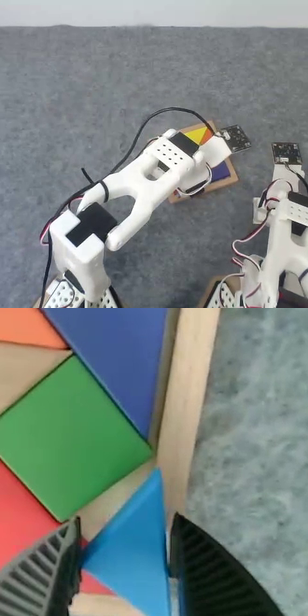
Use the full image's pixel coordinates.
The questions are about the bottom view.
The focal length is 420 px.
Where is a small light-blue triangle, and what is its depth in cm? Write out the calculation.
Pixel: (133, 542)
Edges: (83, 556), (166, 550)
Span in pixels = sqrt((166 - 83)^2 + (556 - 550)^2) = 83 px
True span: about 2.3 cm
Distance = focal length * true span / span in pixels = 420 * 2.3 / 83 = 11.6 cm
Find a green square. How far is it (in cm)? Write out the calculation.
Pixel: (67, 441)
Edges: (26, 394), (105, 489)
Span in pixels = sqrt((105 - 26)^2 + (489 - 394)^2) = 124 px
True span: about 3.5 cm
Distance = focal length * true span / span in pixels = 420 * 3.5 / 124 = 11.9 cm
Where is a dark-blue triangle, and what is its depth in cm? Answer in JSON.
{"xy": [104, 318], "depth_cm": 10.7}
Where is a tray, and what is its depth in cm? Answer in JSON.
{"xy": [194, 375], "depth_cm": 11.3}
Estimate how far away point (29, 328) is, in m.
0.110
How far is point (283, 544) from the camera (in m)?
0.142
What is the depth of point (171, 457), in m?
0.122
